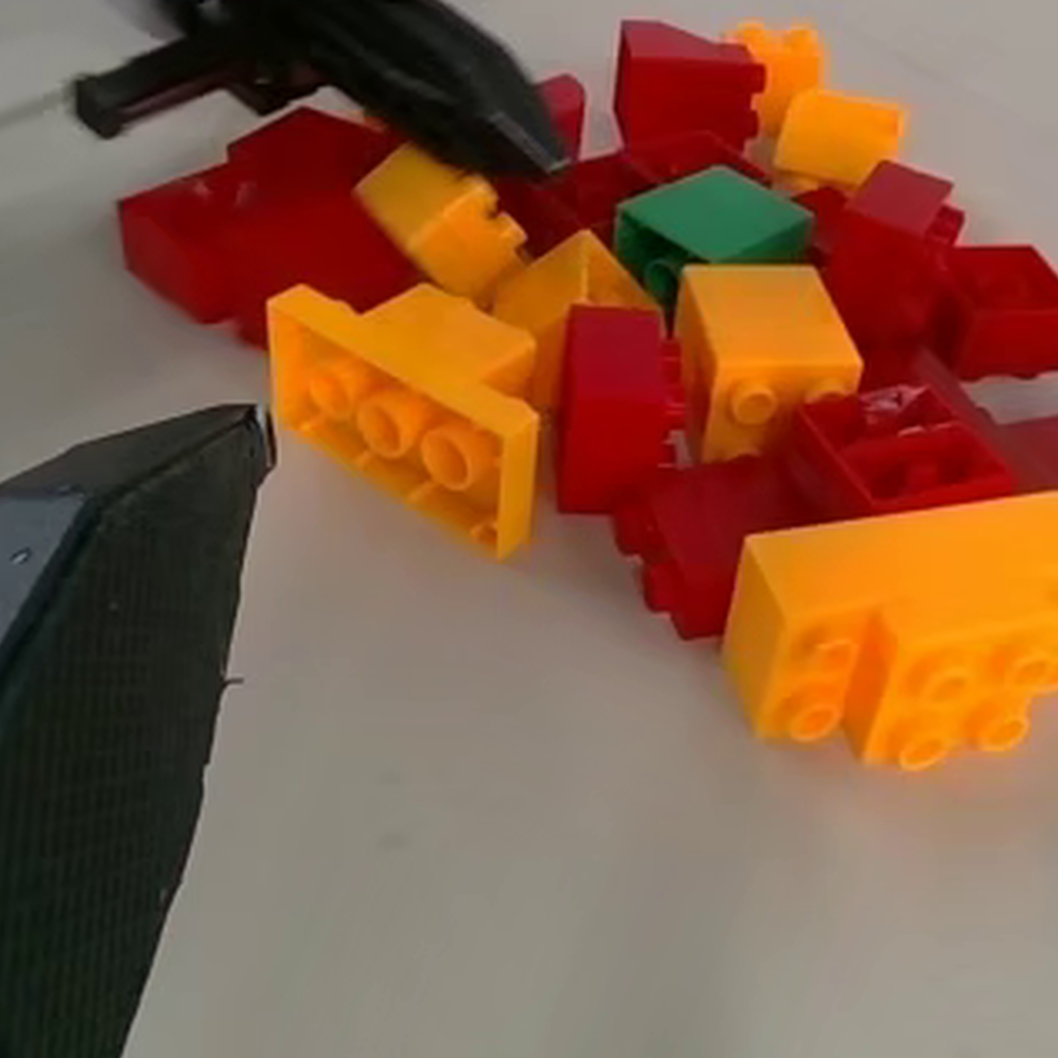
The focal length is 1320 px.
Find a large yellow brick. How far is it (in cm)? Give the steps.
Location: (916, 622)
Opposite edges: (905, 512), (941, 763)
Apparent span = sqrt((941 - 905)**2 + (763 - 512)**2) = 254 px
True span ~ 4.2 cm
Depth = focal length * true span / apparent span = 1320 * 4.2 / 254 = 21.8 cm
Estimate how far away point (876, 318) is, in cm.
29.5
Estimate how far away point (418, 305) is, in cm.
26.1
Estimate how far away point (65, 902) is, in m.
0.066
